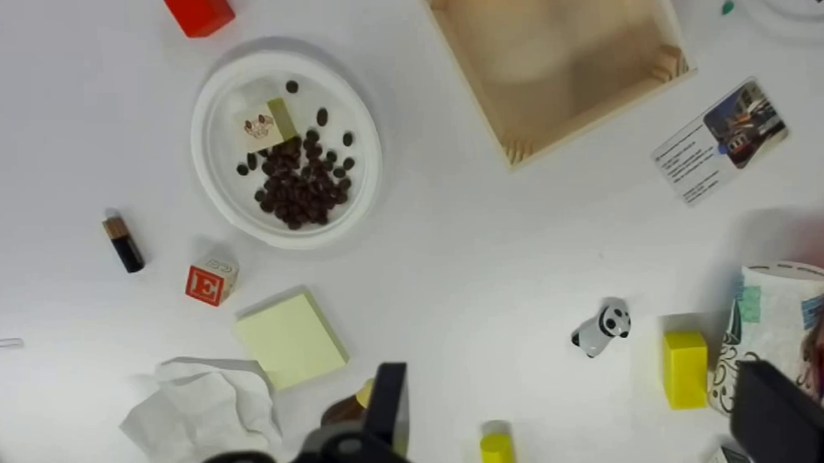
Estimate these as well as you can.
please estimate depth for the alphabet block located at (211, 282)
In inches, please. 20.1 inches.
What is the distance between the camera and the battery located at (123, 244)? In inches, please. 20.7 inches.
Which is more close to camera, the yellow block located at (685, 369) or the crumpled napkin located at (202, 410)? The yellow block.
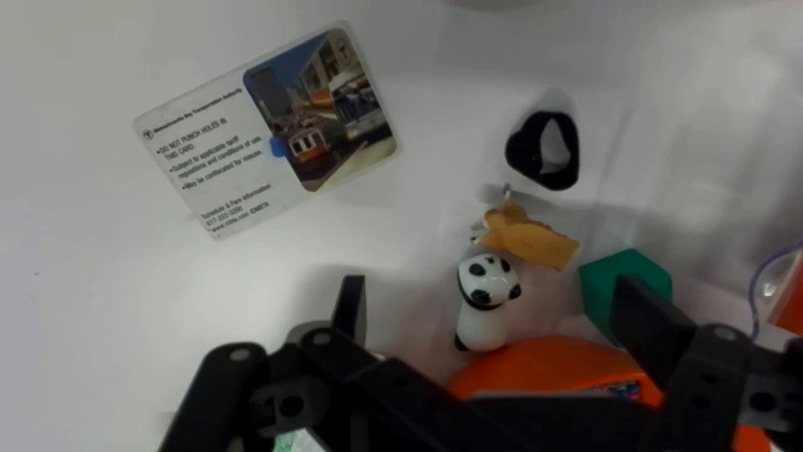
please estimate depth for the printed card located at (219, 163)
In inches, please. 6.9 inches.
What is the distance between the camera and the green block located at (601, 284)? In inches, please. 8.1 inches.
